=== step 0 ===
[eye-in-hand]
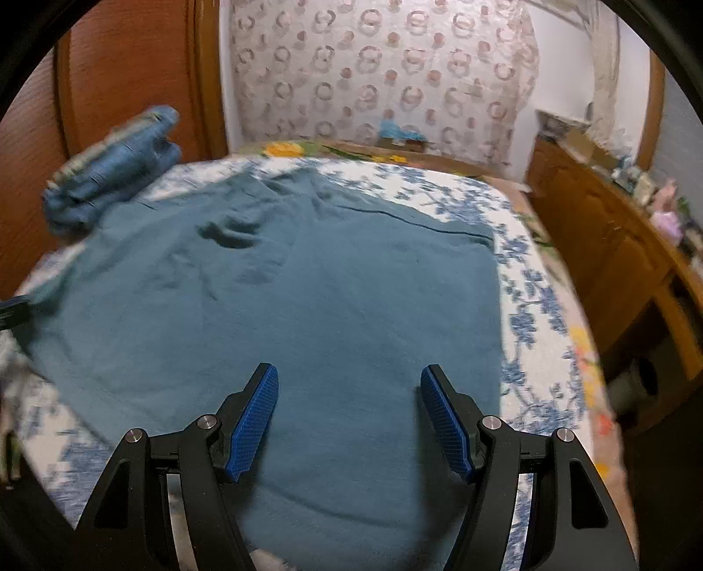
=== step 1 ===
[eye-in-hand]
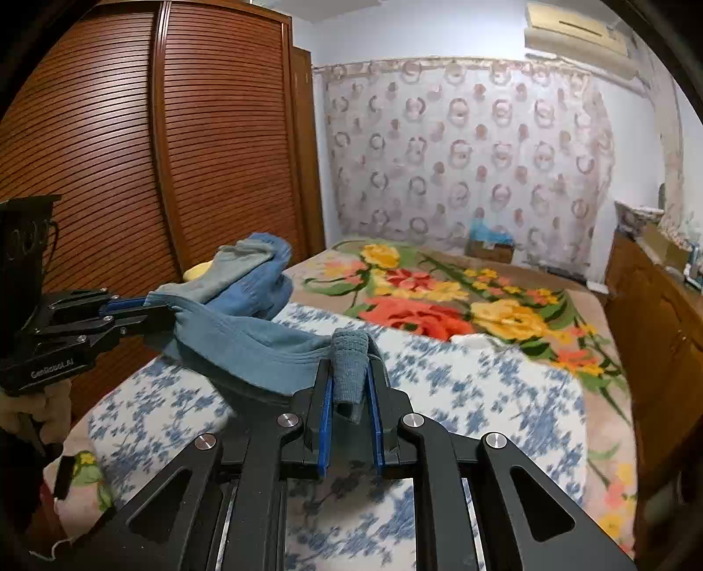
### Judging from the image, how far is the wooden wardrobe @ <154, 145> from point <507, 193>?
The Euclidean distance from the wooden wardrobe @ <154, 145> to point <507, 193> measures 201.7 centimetres.

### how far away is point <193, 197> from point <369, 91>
The segment joining point <369, 91> and point <193, 197> has a length of 165.8 centimetres.

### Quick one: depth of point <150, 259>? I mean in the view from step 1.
The distance from the camera to point <150, 259> is 75.9 centimetres.

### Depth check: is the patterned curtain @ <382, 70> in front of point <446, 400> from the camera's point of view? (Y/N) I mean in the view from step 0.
N

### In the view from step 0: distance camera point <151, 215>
Point <151, 215> has a depth from the camera of 27.1 centimetres.

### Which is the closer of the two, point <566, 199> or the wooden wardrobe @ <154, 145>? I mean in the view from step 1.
When point <566, 199> and the wooden wardrobe @ <154, 145> are compared by distance to the camera, the closer is the wooden wardrobe @ <154, 145>.

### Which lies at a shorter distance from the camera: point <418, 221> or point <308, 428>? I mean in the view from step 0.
Of the two, point <418, 221> and point <308, 428>, the one nearest the camera is point <308, 428>.

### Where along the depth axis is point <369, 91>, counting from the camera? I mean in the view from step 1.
Relative to the camera, point <369, 91> sits at a depth of 165.4 centimetres.

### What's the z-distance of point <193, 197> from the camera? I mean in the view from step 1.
Relative to the camera, point <193, 197> sits at a depth of 83.2 centimetres.

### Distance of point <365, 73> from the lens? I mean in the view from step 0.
The range from the camera to point <365, 73> is 141.6 centimetres.

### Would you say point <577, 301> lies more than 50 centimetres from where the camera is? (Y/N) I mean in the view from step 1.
Y

